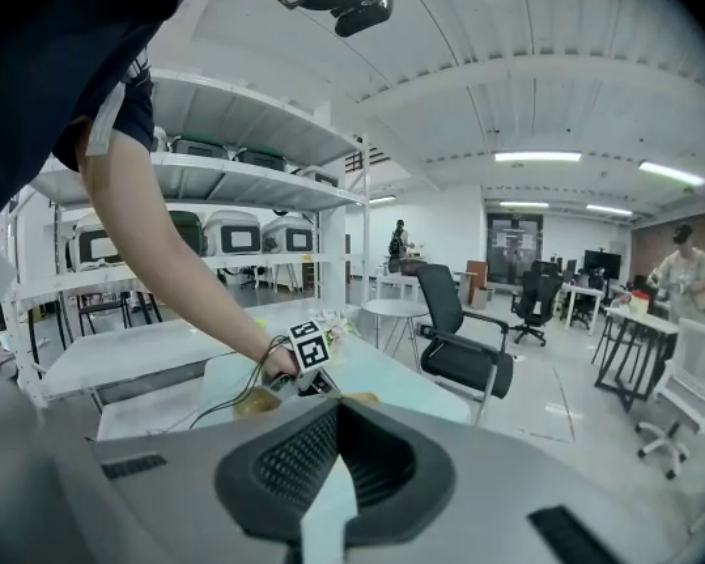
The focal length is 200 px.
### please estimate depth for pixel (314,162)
159.8 cm

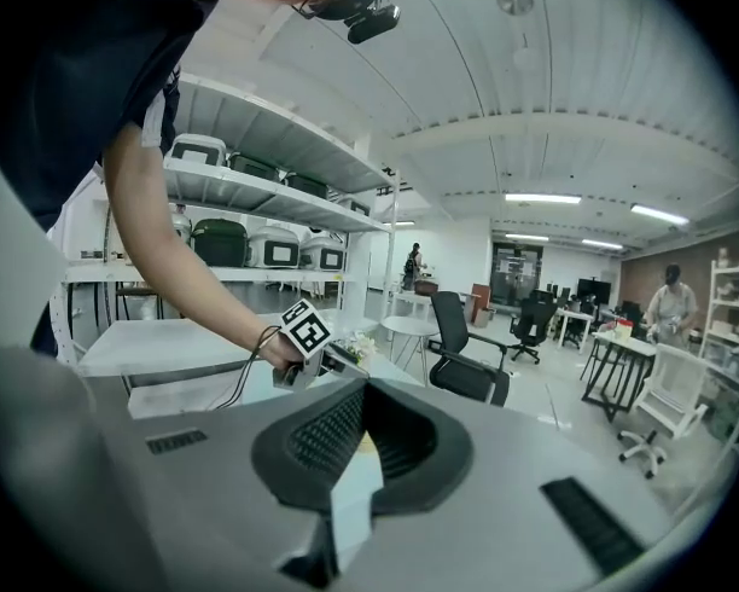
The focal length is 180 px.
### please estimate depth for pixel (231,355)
73.6 cm

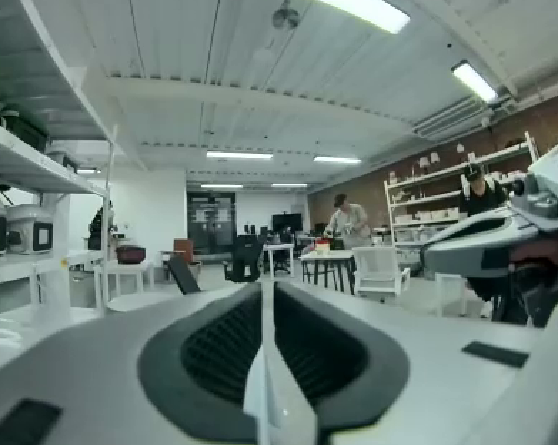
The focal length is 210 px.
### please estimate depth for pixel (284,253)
531.5 cm

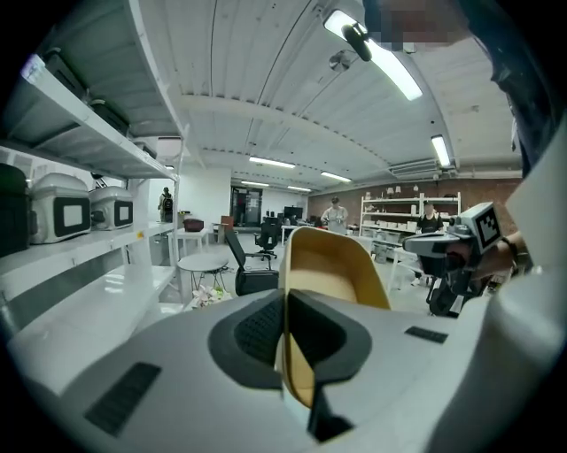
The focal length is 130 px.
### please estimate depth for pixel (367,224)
413.7 cm

